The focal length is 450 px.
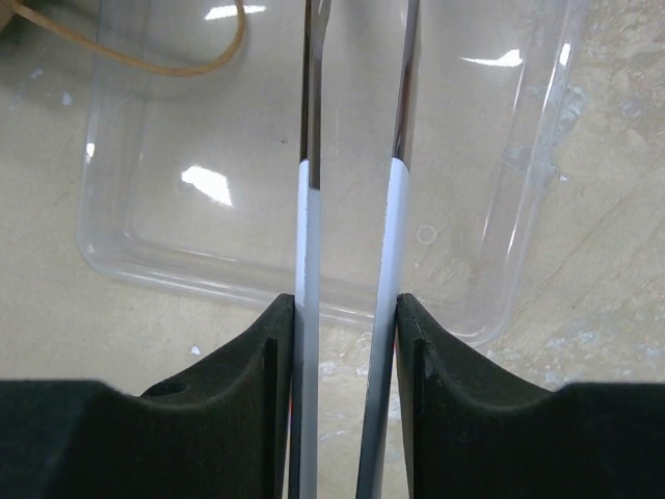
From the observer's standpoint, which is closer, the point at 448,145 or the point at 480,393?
the point at 480,393

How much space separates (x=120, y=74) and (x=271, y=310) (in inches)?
8.11

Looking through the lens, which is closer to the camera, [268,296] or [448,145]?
[448,145]

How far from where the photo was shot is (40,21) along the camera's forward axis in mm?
257

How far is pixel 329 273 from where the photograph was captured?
10.43 inches

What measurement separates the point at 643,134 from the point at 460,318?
0.472 feet

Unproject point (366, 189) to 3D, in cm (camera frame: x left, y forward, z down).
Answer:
(-1.9, 25.7, -3.4)

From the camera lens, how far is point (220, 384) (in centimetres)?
7.6

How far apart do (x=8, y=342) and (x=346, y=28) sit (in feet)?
0.923

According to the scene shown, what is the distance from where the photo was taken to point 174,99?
259 mm

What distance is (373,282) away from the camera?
263 mm

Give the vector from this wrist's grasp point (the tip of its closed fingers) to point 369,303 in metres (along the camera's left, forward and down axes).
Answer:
(-0.017, 0.116, 0.014)

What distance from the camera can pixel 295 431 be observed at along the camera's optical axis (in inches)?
4.82

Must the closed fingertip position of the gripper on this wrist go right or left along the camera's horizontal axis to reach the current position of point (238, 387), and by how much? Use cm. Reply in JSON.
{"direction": "left", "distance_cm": 2.0}

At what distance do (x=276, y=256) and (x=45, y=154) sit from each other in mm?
150

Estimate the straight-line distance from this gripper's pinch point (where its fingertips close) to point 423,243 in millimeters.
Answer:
120

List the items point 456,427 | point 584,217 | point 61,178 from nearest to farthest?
point 456,427, point 584,217, point 61,178

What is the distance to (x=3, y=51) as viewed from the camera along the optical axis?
264 millimetres

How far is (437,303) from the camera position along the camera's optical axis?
26.2cm

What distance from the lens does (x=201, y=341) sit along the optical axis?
277 mm

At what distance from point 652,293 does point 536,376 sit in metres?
0.082

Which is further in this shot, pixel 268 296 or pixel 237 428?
pixel 268 296

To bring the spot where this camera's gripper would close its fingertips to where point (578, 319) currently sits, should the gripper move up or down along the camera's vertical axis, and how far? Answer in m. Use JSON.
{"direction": "down", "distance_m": 0.023}

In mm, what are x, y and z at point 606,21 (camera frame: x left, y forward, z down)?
(-147, 234, -123)

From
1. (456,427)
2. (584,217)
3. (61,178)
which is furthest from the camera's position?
(61,178)

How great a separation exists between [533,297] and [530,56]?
135mm

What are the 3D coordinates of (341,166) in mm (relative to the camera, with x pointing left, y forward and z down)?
(-5, 256, -47)
